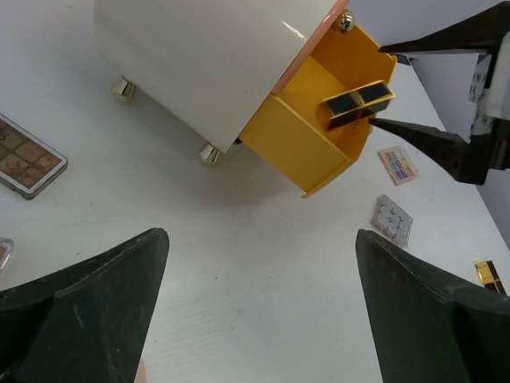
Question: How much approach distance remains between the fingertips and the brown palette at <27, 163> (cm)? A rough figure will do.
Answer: 15

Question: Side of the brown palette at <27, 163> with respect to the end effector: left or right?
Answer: left

